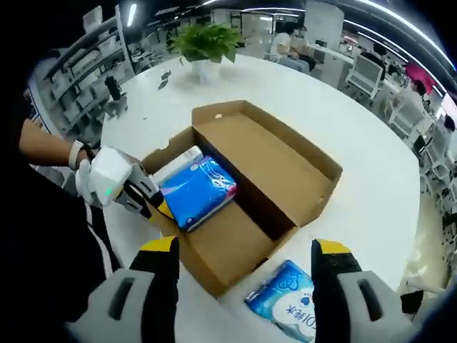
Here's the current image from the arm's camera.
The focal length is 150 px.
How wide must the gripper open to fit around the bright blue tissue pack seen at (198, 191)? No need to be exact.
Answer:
Approximately 12 cm.
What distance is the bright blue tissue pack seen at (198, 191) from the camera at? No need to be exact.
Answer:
Approximately 27 cm.
